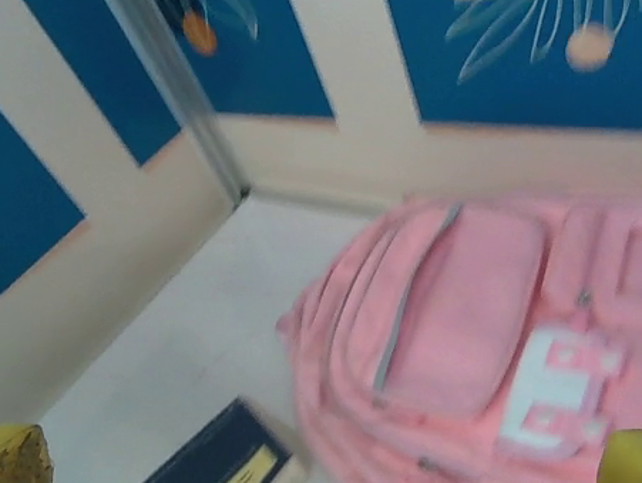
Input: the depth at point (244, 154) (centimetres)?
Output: 91.1 centimetres.
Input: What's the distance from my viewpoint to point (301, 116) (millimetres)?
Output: I'd say 764 millimetres.
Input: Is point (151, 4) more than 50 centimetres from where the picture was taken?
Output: Yep.
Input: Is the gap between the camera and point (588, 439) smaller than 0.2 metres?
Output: Nope.
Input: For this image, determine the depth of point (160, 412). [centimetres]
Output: Maybe 64.1 centimetres.
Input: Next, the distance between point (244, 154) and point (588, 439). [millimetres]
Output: Estimated: 673 millimetres.
